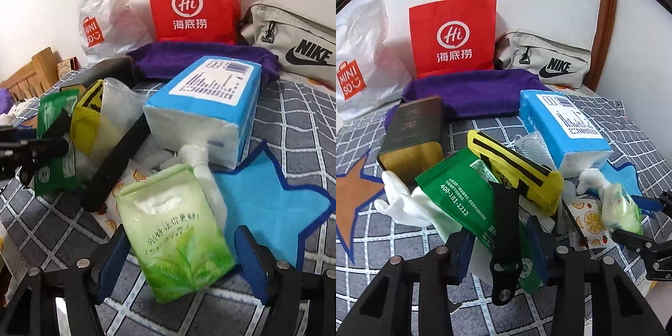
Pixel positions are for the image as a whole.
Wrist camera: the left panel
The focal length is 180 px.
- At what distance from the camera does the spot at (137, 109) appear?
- About 18.5 centimeters
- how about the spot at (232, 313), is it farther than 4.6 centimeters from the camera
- Yep
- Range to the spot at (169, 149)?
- About 19.0 centimeters
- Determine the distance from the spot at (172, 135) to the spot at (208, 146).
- About 3.6 centimeters
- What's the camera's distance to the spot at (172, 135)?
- About 17.0 centimeters
